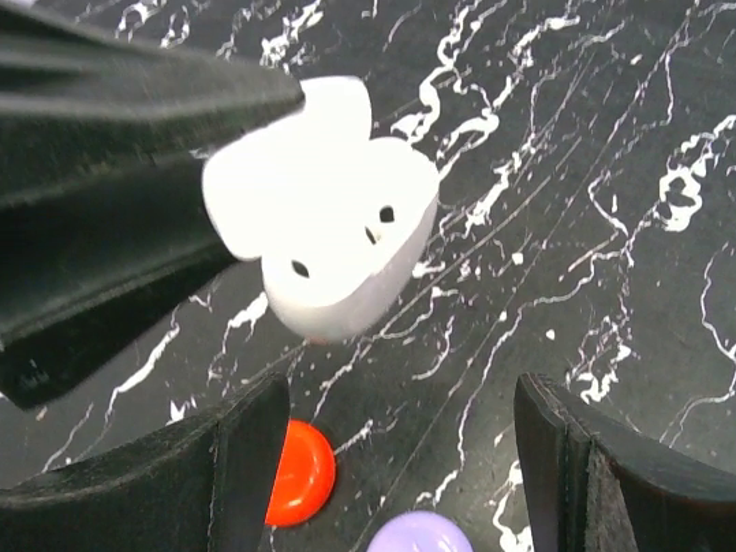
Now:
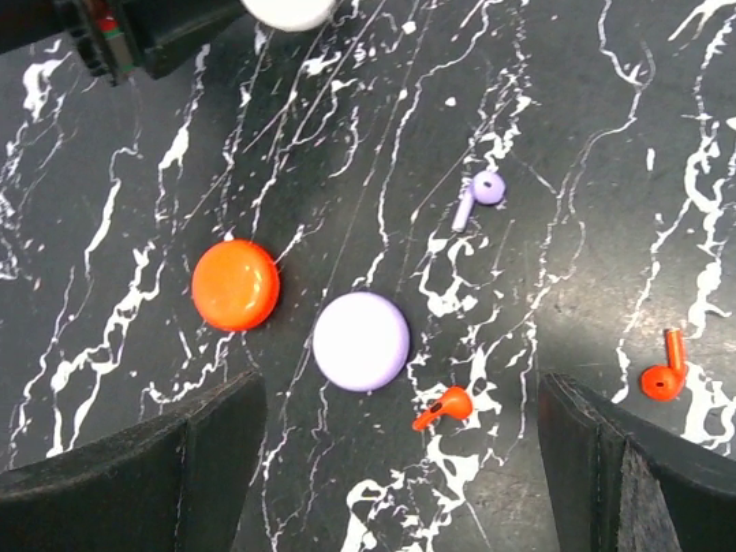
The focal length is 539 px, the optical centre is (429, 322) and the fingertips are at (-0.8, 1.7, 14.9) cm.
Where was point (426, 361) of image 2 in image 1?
out of view
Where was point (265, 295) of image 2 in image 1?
[317, 491]
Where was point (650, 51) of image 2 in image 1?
out of view
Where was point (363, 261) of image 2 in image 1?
[433, 476]
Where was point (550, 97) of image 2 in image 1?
[651, 353]
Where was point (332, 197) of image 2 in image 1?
[411, 399]
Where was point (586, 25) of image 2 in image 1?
[688, 297]
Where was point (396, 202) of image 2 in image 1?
[480, 421]
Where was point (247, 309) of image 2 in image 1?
[295, 504]
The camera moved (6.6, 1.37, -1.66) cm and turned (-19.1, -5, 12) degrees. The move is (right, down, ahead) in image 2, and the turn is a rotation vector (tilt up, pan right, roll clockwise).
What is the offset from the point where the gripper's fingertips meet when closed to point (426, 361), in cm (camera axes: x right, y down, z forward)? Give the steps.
Match in image 1: out of view, so can't triangulate
Estimated depth ≈ 27.3 cm
Right of the camera = (x - centre x) × depth / focal length = (426 - 429) × 27.3 / 539 = -0.2 cm
Down from the camera = (y - centre y) × depth / focal length = (361 - 322) × 27.3 / 539 = 2.0 cm
Offset = (right, down, depth) - fingertips = (-0.2, 2.0, 27.3) - (-0.8, 1.7, 14.9) = (0.6, 0.3, 12.4) cm
Would the fingertips close on that exact spot? no
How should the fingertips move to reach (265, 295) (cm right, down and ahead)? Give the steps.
Match in image 1: (317, 491)
Lens distortion: small
Without the rotation = (317, 491) rotated by (19.1, 5, -12) degrees = (387, 320)
Shift in x = 387 - 265 = 122 px
Pixels from centre = 387 - 429 = -42 px
Depth = (focal length × move right - pixels from centre × move ahead) / shift = (539 × 6.6 - (-42) × (-1.66)) / 122 = (3557.4 - 69.72) / 122 = 3487.68 / 122 = 28.6 cm
Right of the camera = (x - centre x) × depth / focal length = (265 - 429) × 28.6 / 539 = -8.7 cm
Down from the camera = (y - centre y) × depth / focal length = (295 - 322) × 28.6 / 539 = -1.4 cm
Offset = (right, down, depth) - fingertips = (-8.7, -1.4, 28.6) - (-0.8, 1.7, 14.9) = (-7.9, -3.1, 13.7) cm
Would the fingertips close on that exact spot? no
